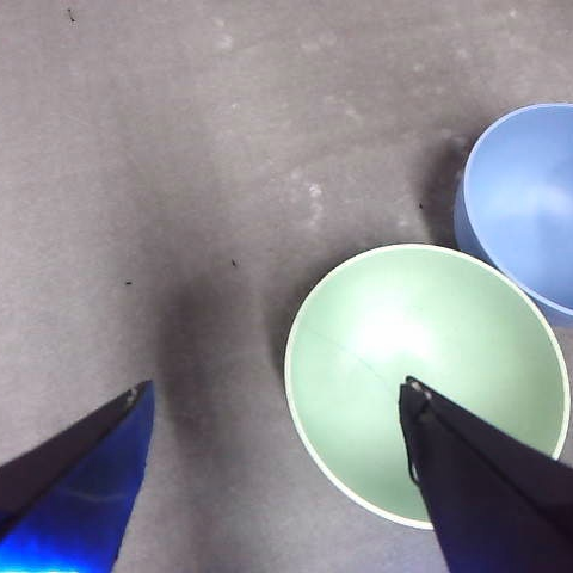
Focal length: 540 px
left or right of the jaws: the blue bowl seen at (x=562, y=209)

right

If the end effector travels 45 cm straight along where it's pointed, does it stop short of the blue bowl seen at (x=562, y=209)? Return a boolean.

false

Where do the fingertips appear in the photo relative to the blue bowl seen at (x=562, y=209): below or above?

below

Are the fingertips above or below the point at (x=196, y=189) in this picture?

below

